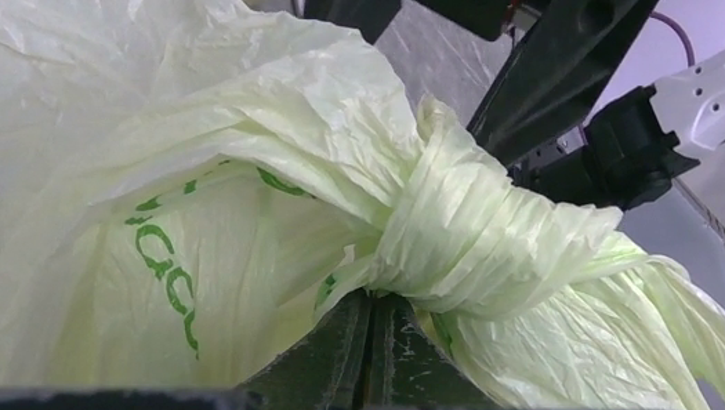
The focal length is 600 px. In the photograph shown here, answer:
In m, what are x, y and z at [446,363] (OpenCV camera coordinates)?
(0.013, 0.025, 0.091)

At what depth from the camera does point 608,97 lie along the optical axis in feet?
2.67

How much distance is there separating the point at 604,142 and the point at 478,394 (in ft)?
1.58

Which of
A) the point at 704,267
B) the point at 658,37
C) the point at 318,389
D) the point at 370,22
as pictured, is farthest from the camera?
the point at 704,267

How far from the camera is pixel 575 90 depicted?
0.18 meters

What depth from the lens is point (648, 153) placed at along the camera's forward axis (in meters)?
0.48

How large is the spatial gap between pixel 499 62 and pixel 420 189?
0.62 metres

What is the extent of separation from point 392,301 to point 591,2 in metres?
0.09

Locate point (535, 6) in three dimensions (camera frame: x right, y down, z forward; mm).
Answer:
(59, -68, 202)

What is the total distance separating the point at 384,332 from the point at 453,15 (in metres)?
0.14

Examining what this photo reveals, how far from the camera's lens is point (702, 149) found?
463 millimetres

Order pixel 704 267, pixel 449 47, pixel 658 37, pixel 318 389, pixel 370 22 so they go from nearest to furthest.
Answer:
pixel 318 389 → pixel 370 22 → pixel 449 47 → pixel 658 37 → pixel 704 267

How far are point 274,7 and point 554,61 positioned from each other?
1.137ft

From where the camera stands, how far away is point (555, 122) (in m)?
0.19

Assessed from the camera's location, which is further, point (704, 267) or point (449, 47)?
point (704, 267)

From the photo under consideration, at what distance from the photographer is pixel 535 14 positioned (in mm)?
206

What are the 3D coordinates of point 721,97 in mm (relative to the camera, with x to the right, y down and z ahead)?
(278, -84, 443)

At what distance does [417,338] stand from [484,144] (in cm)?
7.7

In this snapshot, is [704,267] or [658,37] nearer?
[658,37]

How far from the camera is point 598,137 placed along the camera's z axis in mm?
517

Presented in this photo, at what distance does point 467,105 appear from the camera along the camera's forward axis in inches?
23.00

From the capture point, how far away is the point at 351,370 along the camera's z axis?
87 millimetres
